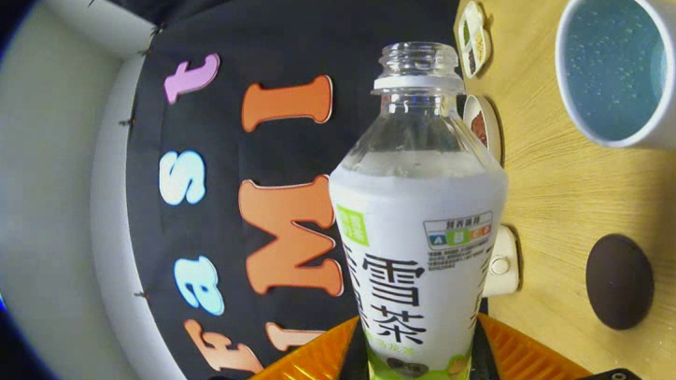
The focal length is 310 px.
Along the viewing direction, how far away is the spot at pixel (466, 257)?
Answer: ~0.082 m
Note to self: check how much farther the spot at pixel (499, 274) is from the camera than the spot at pixel (664, 217).
Answer: ~0.269 m
Kindly provide the distance between the spot at pixel (466, 257) and the spot at pixel (489, 189).
Answer: ~0.025 m
